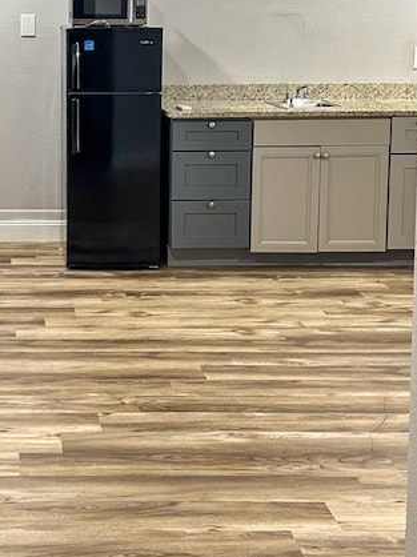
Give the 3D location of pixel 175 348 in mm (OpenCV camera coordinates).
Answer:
(-135, 282, 5111)

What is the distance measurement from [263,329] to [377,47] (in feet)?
8.54

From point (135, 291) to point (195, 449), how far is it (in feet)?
8.02

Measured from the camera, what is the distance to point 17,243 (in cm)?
749

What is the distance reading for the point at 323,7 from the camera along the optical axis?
7314 mm

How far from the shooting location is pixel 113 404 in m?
4.31

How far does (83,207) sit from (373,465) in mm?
3293

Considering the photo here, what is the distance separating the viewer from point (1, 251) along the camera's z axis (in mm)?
7259

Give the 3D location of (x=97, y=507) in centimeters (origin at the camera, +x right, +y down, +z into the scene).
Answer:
(-30, 61, 338)

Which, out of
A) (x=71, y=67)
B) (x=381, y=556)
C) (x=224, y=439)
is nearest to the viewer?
(x=381, y=556)

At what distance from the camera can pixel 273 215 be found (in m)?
6.81

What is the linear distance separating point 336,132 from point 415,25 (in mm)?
1104

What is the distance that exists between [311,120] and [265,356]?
2051mm

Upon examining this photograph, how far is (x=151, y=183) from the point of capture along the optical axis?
6715mm

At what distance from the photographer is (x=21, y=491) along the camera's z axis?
11.5ft

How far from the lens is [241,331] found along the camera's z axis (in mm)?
5414

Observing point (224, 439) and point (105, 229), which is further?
point (105, 229)

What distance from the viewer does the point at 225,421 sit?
13.6 feet

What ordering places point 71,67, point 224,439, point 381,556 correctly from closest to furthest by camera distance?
point 381,556 < point 224,439 < point 71,67

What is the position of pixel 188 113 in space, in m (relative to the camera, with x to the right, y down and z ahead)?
(-0.11, -0.87, 6.67)

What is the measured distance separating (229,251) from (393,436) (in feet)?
9.87

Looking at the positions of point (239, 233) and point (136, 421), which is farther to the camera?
point (239, 233)

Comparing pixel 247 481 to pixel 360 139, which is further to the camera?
pixel 360 139
